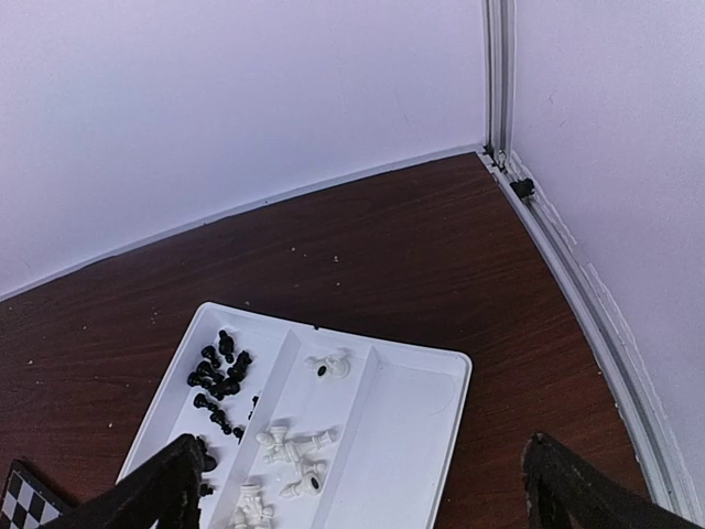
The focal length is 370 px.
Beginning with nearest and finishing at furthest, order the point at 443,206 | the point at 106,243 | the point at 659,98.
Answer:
1. the point at 659,98
2. the point at 443,206
3. the point at 106,243

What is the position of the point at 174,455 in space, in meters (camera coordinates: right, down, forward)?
(-0.046, 0.049, 0.078)

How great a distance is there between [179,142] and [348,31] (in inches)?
10.29

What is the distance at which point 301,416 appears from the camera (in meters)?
0.312

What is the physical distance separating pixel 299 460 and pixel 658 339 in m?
0.334

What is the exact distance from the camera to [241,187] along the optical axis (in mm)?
517

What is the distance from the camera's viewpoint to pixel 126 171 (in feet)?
1.495

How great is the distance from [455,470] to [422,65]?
44.7cm

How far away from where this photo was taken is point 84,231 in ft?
1.679

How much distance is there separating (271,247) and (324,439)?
0.818 feet

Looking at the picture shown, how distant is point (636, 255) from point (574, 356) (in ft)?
0.359

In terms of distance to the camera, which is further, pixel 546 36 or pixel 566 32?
pixel 546 36

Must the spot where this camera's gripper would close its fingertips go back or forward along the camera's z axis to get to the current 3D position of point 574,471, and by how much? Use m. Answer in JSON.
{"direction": "back", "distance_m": 0.025}

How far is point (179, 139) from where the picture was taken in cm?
44.2

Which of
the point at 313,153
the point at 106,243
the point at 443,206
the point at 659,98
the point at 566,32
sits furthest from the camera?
the point at 106,243

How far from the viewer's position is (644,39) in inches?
7.20

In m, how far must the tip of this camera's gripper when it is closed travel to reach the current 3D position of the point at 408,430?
0.216

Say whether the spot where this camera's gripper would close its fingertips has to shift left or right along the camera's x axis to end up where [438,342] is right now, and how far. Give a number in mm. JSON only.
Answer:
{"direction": "right", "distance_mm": 73}

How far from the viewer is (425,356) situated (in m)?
0.297

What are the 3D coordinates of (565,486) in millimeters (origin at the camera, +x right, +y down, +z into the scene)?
(49, 53, 68)

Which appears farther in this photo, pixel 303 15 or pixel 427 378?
pixel 303 15

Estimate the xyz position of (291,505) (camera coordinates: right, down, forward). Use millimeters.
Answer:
(-55, 202, 262)

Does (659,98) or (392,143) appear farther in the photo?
(392,143)

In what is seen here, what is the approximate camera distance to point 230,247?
0.475 metres

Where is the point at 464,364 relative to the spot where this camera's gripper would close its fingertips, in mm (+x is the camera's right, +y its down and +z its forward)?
(82, 26, 188)

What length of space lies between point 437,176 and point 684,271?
32.8 centimetres

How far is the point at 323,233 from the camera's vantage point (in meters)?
0.456
